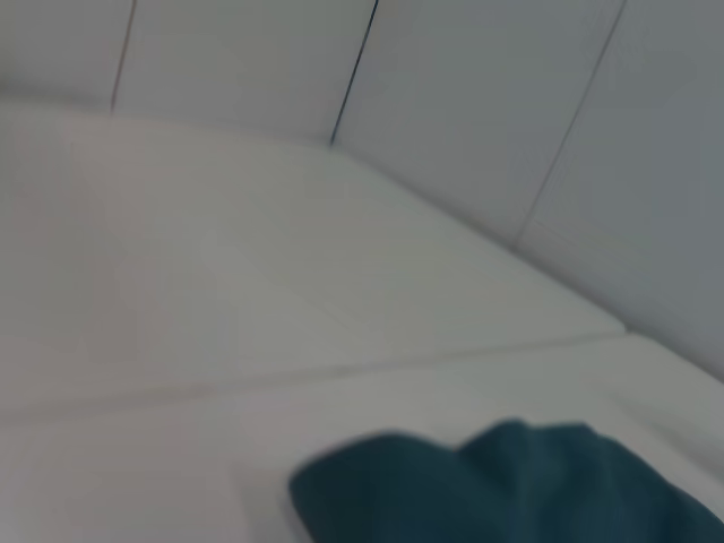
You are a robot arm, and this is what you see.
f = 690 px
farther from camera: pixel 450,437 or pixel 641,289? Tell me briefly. Pixel 641,289, I'd say.
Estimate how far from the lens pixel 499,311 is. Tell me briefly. About 0.734m.
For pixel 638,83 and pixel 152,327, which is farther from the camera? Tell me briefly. Pixel 638,83, it's more distant.
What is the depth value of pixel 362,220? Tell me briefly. The camera is 0.881m from pixel 362,220.
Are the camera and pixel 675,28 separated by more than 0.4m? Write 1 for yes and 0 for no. 1
